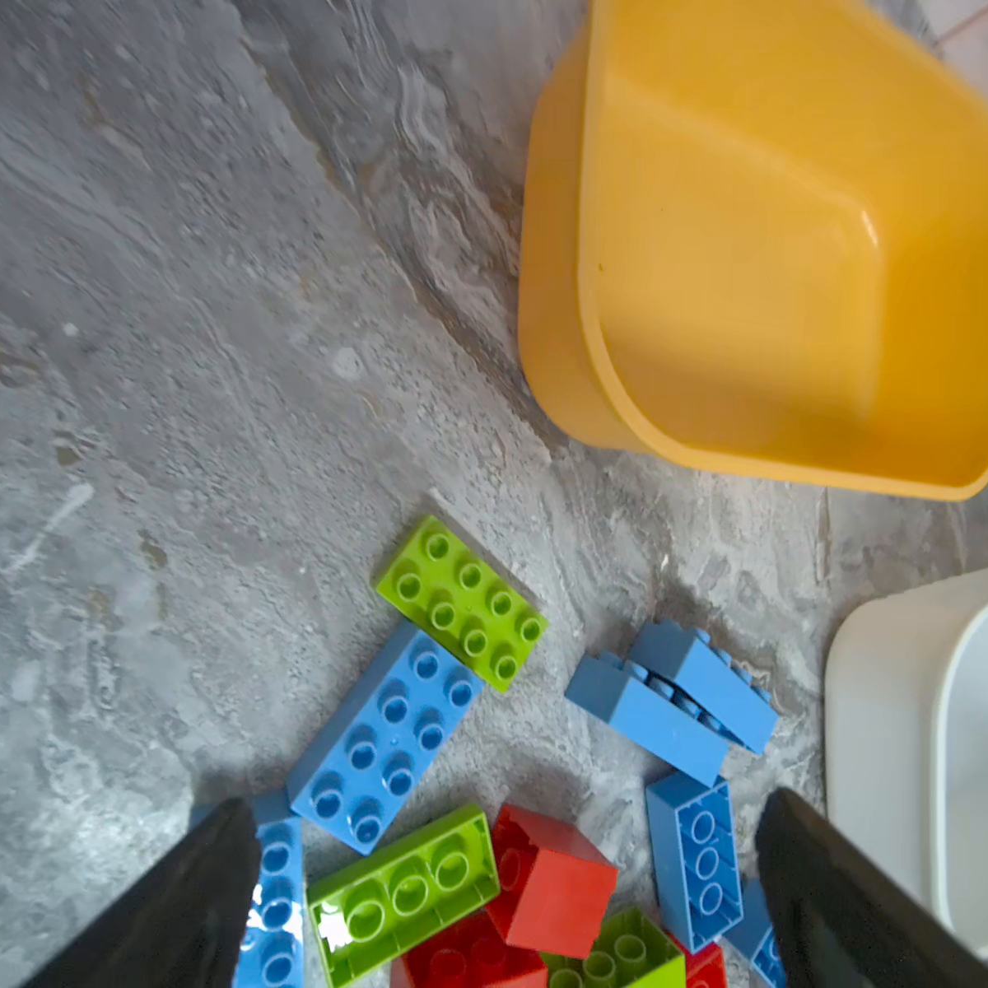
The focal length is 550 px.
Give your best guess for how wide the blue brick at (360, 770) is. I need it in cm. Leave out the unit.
3.5
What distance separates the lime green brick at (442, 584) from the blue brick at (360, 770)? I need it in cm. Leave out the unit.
6.1
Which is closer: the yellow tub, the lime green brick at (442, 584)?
lime green brick
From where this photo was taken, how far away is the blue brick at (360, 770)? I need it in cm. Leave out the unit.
17.6
